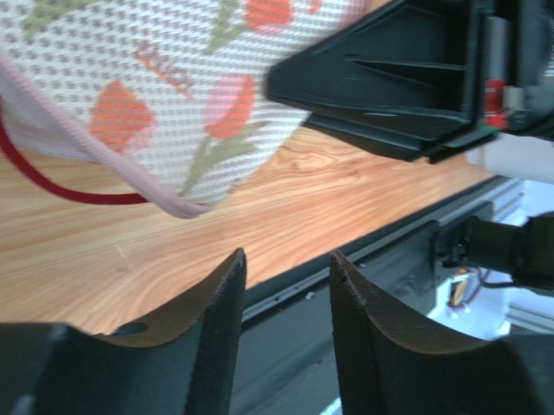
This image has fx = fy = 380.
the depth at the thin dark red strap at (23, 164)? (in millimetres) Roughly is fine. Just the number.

147

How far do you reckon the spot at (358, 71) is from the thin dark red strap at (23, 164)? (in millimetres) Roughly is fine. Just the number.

138

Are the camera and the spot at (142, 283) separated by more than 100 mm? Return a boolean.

True

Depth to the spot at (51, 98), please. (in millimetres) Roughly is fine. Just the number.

97

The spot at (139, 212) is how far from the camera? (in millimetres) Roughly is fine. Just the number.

187

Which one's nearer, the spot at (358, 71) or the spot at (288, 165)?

spot at (358, 71)

